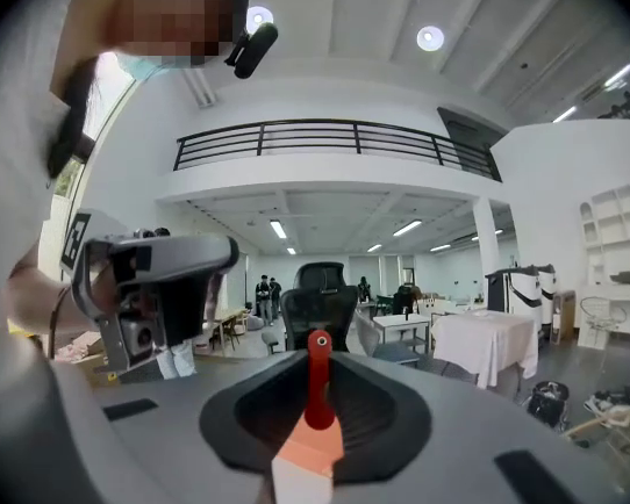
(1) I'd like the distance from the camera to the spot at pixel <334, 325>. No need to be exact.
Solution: 1.1m
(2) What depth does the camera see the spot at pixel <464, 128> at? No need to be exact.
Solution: 3.6m
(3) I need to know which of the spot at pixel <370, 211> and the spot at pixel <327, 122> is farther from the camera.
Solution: the spot at pixel <370, 211>
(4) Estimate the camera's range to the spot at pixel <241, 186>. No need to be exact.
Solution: 2.2m
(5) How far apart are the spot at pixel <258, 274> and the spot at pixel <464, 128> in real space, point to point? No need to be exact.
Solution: 7.9m
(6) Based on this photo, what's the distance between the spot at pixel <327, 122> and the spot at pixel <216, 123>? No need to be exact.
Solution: 1.9m
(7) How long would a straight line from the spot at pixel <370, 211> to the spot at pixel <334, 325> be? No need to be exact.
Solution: 3.1m
